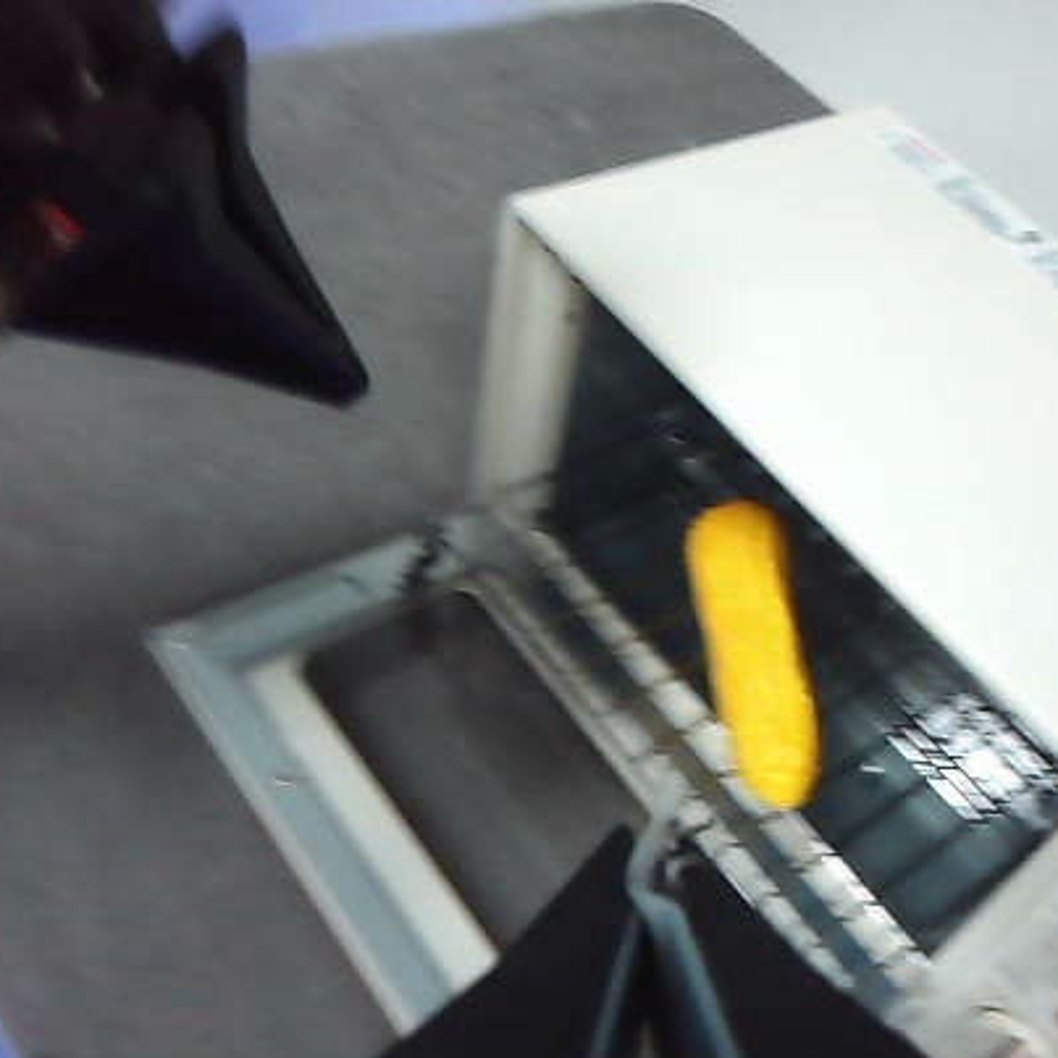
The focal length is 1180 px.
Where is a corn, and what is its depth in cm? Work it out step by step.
Pixel: (733, 544)
Opposite edges: (726, 501), (782, 806)
Apparent size = √((782 − 726)² + (806 − 501)²) = 310 px
True size ≈ 12.6 cm
Distance = focal length × true size ÷ apparent size = 1180 × 12.6 ÷ 310 = 48.0 cm
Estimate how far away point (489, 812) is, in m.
0.512
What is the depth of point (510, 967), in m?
0.095
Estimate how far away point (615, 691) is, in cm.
54.6
